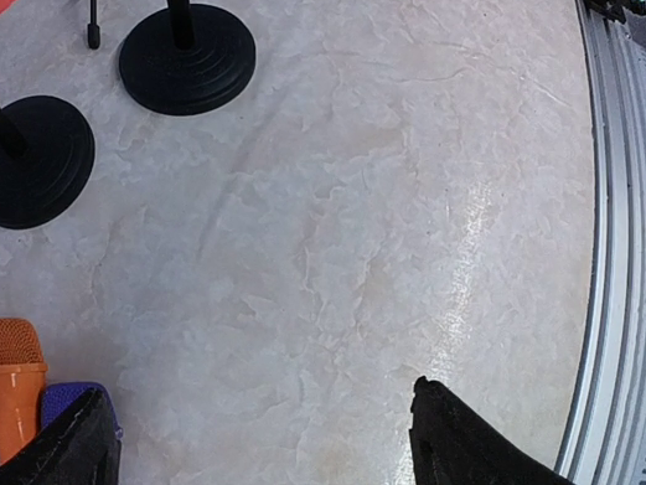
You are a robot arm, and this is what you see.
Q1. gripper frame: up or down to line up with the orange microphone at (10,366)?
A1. Down.

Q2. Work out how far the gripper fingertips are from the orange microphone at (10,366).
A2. 7.4 inches.

